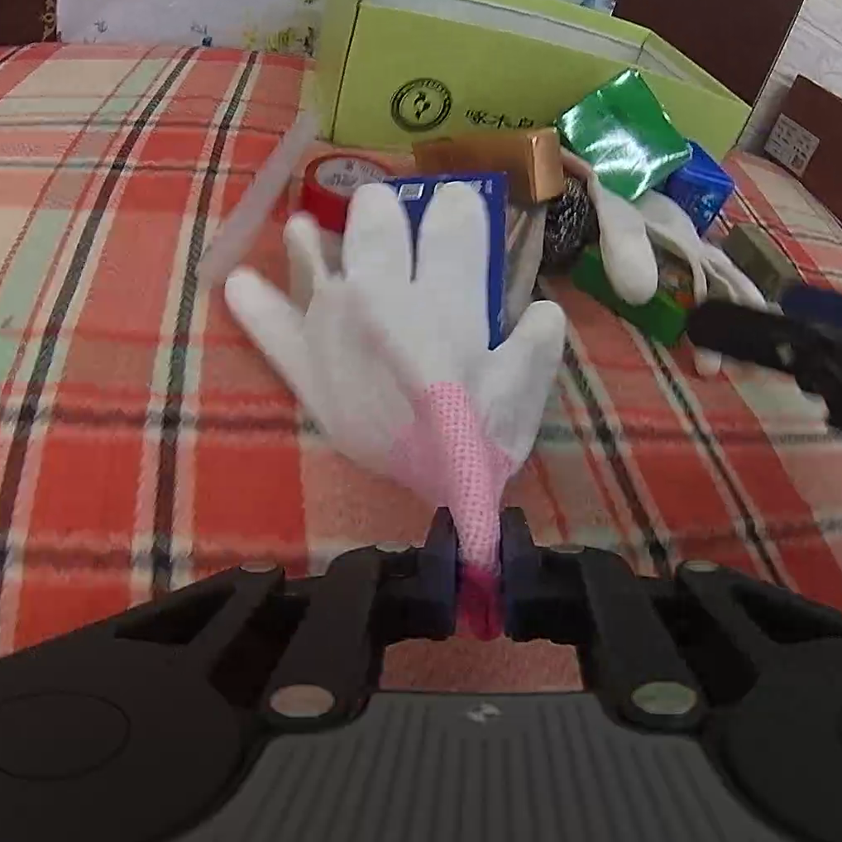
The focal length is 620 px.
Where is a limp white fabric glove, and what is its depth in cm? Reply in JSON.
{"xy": [387, 359], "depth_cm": 17.1}
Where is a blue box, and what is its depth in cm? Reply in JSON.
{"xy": [414, 191], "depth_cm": 22.5}
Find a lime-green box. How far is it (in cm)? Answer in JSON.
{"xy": [423, 53], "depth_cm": 30.0}
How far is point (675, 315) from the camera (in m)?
0.280
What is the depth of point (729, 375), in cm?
29.2
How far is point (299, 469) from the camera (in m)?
0.180
